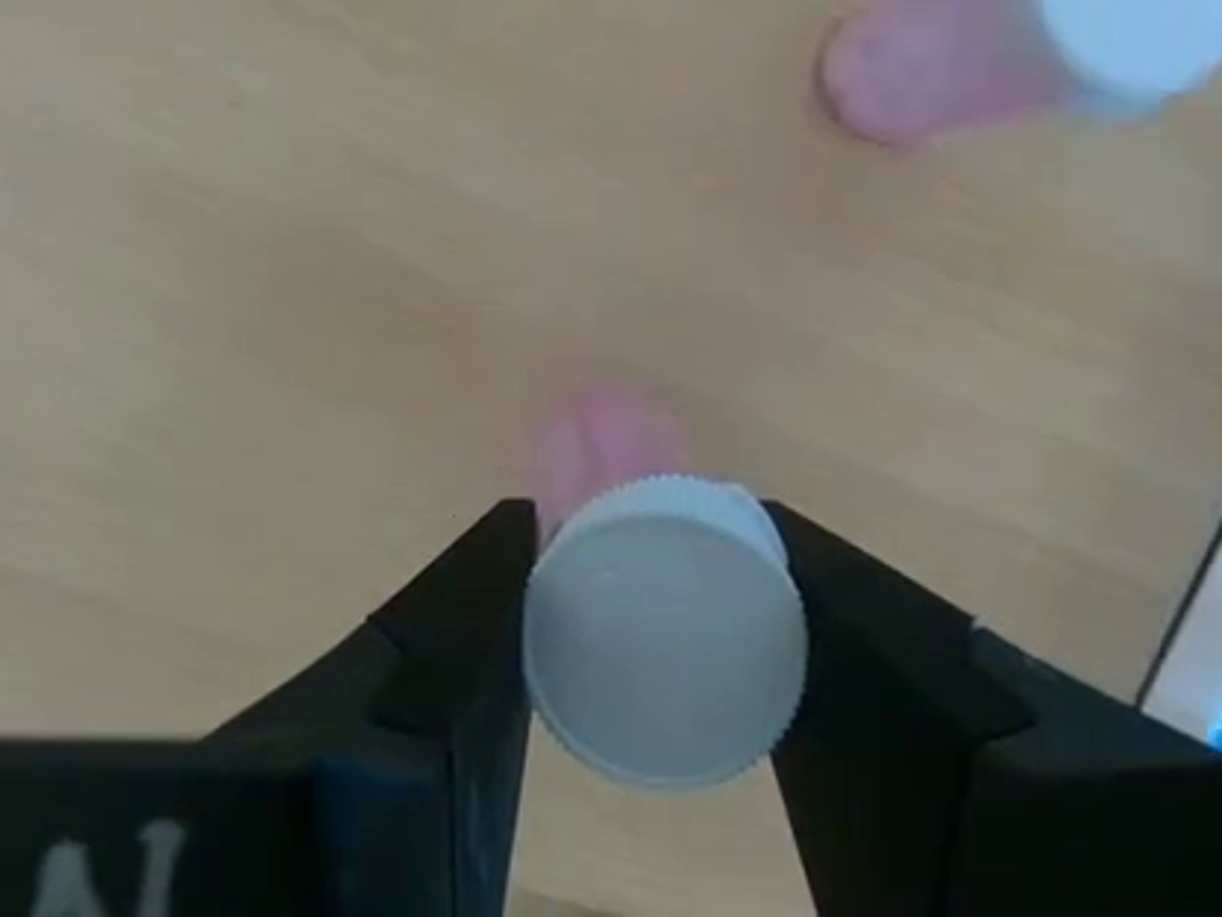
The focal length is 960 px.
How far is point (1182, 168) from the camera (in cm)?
16.9
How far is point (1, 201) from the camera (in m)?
0.144
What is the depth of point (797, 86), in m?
0.158
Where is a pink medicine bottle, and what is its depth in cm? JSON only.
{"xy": [659, 630], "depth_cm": 8.3}
